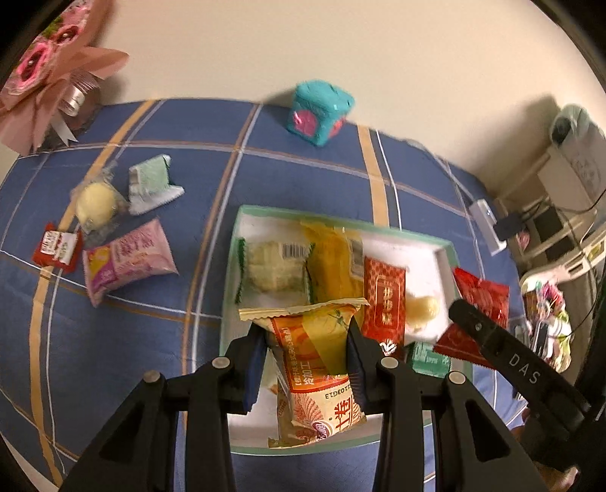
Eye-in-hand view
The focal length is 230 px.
**Question:** Is the spot at pixel <267, 406> less than 30 centimeters out from the lens? Write 1 for yes and 0 for no.
**Answer:** 1

**Question:** Estimate how far from the lens the spot at pixel <315, 323> is.
**Answer:** Close to 9.9 centimeters.

**Question:** Check which of the spot at pixel <153, 321> and the spot at pixel <206, 245> is farther from the camera.
**Answer:** The more distant is the spot at pixel <206, 245>.

**Question:** Check if the spot at pixel <324, 153> is closer to camera than the spot at pixel <395, 120>. Write 1 for yes and 0 for no.
**Answer:** 1

**Question:** Is the spot at pixel <340, 109> more distant from the camera than 10 centimeters? Write 1 for yes and 0 for no.
**Answer:** 1

**Question:** What is the direct line distance between the spot at pixel <395, 120> and the spot at pixel <153, 321>?
**Answer:** They're about 51.6 centimeters apart.

